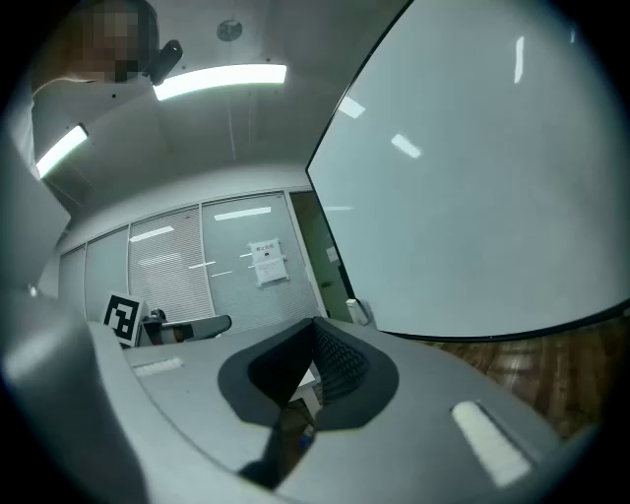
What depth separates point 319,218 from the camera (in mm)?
2028

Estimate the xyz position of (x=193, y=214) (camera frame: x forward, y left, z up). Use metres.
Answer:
(1.507, 1.500, 0.439)

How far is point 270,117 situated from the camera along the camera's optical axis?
1738mm

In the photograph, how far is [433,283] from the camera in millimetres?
331

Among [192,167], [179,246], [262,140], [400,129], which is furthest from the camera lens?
[262,140]

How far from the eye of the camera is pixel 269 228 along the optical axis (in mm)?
1730

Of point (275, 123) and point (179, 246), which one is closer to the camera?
point (179, 246)

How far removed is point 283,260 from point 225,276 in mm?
661

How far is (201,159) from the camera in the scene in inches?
67.64

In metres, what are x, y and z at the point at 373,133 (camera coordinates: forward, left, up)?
(0.381, -0.183, 0.367)

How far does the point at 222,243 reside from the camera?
4.997ft

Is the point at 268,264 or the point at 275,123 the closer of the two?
the point at 268,264

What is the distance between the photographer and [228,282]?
1434 mm

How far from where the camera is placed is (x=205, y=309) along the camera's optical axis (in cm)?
128.8

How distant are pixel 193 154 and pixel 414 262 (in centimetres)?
296.5

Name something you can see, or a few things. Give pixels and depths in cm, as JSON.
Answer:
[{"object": "box", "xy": [359, 311], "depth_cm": 55.4}]

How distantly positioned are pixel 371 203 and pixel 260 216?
1.561 m

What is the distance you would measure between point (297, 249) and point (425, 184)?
5.080 ft
